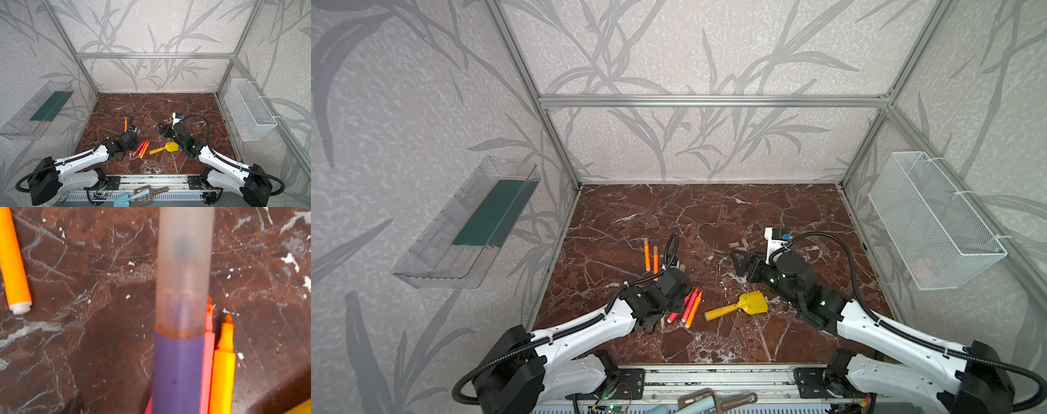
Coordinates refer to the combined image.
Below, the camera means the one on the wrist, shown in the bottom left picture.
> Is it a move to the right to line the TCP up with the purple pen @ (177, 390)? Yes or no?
Yes
